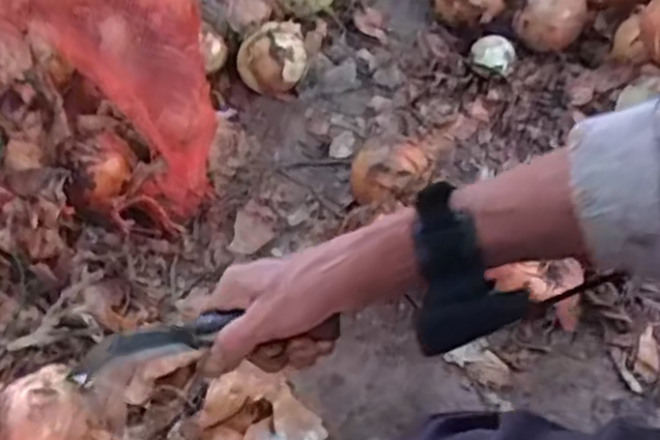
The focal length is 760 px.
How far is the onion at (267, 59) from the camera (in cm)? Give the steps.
Opposite edges: (271, 20), (271, 97)
True size ≈ 9.7 cm
Size in pixels = 97 − 20 = 77 px
Distance from the camera = focal length × true size / size in pixels = 760 × 9.7 / 77 = 95.7 cm
